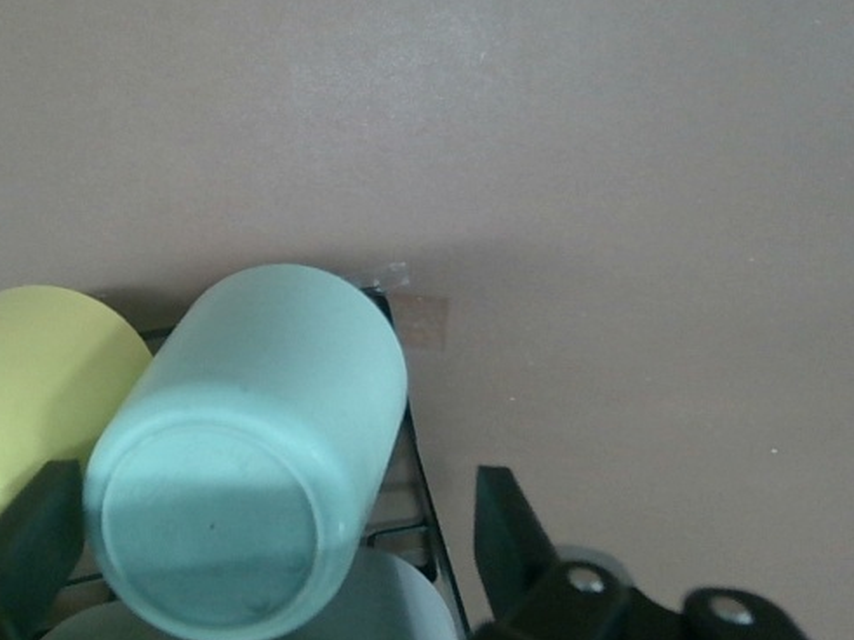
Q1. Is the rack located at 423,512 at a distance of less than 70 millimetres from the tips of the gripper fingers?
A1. No

